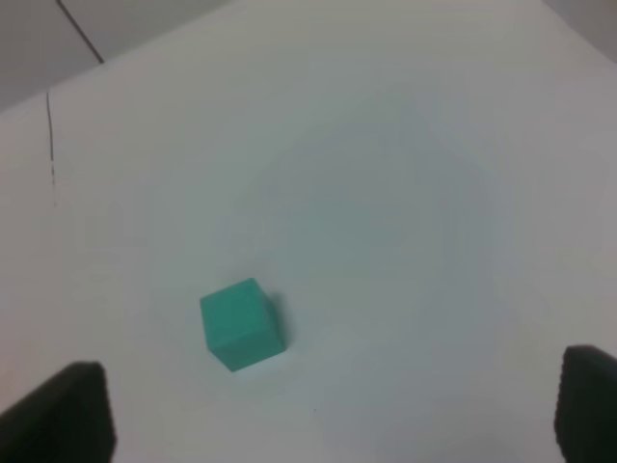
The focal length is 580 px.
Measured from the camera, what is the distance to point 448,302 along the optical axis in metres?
0.400

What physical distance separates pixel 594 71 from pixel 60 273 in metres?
0.484

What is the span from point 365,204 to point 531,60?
20.8 cm

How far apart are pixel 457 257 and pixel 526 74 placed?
0.200 meters

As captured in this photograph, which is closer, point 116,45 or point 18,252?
point 18,252

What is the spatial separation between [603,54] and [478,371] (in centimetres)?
31.6

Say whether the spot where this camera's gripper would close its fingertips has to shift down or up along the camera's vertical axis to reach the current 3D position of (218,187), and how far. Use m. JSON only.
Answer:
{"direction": "up", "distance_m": 0.073}

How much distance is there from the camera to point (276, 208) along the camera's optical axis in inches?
19.14

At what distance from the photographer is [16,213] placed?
0.554 m

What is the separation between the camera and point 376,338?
39.7 centimetres

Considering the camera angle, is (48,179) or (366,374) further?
(48,179)

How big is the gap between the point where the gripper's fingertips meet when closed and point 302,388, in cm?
27.7

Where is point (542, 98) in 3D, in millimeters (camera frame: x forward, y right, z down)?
(492, 198, -114)

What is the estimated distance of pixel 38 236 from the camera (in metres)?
0.529

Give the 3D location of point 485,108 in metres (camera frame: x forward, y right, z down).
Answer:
(0.500, 0.153, -0.108)

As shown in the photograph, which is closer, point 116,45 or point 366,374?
point 366,374

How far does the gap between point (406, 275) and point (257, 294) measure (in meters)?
0.109

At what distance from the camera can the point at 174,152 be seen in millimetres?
555

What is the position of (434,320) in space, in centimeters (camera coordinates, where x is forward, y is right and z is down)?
(39.5, 8.7, 5.8)

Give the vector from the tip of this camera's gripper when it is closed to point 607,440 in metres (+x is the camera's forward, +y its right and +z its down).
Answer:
(-0.019, 0.047, 0.005)

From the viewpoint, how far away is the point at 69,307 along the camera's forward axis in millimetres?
473

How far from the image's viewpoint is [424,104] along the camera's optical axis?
0.519 meters

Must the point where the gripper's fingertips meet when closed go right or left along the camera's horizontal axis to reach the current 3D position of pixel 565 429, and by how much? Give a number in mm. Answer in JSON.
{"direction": "right", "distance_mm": 47}

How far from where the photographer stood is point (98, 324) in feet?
1.498

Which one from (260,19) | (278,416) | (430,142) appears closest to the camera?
(278,416)

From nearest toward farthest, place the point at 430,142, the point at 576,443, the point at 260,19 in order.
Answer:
the point at 576,443 < the point at 430,142 < the point at 260,19

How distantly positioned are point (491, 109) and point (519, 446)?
28.1cm
